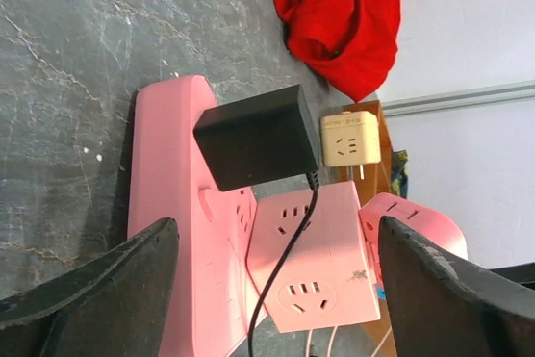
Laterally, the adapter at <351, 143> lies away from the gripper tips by 8 centimeters to the right.
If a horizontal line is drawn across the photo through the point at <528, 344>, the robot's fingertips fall above it.
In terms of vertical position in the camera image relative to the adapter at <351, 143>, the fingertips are further down.
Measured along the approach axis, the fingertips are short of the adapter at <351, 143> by 24 centimeters.
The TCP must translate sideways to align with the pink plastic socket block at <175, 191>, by 4 centimeters to the left.
